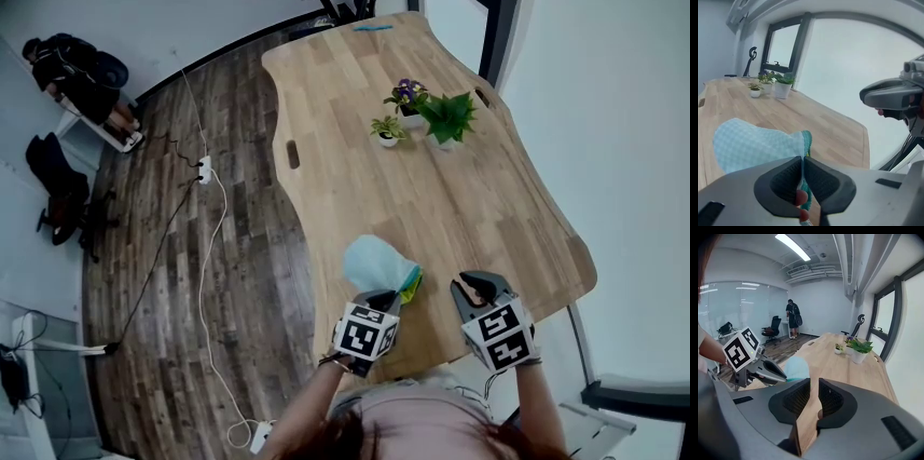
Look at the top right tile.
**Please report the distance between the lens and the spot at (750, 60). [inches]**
37.0 in

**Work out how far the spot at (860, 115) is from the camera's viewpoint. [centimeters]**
85.0 cm

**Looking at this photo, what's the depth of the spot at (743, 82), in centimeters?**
58.9 cm

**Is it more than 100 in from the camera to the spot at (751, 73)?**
No

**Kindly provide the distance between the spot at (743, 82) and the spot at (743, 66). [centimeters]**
138.1 cm

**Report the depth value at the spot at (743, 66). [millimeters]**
1333 mm

